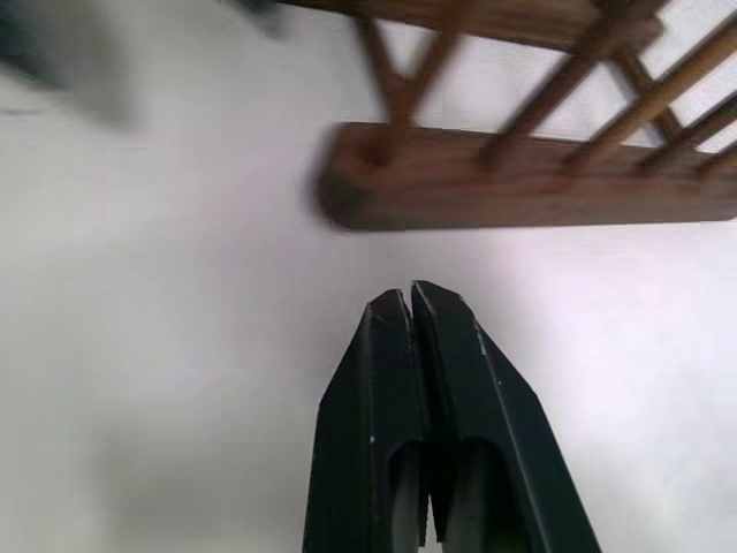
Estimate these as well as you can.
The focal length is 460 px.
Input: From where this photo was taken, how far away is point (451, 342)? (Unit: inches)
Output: 2.7 inches
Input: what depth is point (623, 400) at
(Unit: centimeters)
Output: 14.7 centimeters
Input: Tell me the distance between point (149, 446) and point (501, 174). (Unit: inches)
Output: 4.6 inches
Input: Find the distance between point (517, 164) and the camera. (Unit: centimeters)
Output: 13.8 centimeters
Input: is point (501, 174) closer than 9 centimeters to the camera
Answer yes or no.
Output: No
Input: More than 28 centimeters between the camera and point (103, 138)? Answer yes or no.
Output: No
